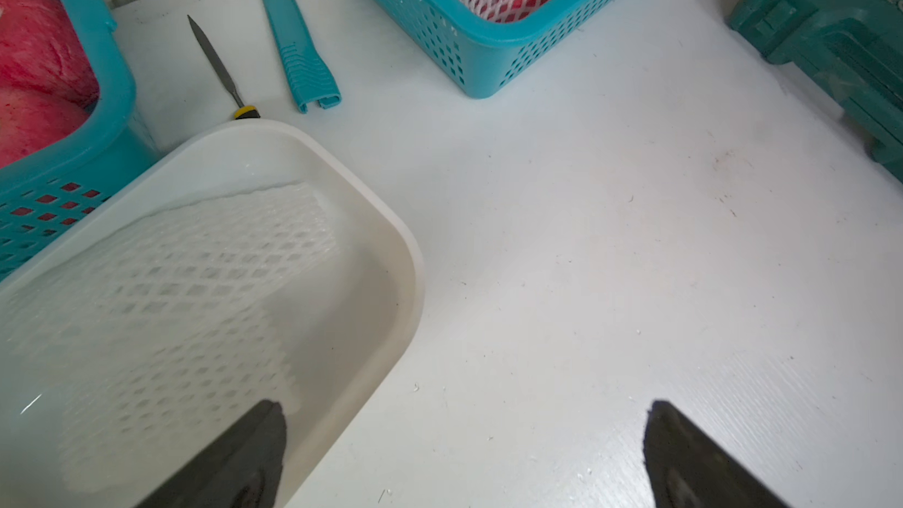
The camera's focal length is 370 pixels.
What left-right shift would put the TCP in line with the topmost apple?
The left-right offset of the topmost apple with respect to the end effector is 25.9 centimeters left.
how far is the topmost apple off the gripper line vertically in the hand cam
The vertical component of the topmost apple's offset from the gripper axis, in the wrist image, is 6.9 centimeters up.
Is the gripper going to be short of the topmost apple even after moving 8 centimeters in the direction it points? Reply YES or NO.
YES
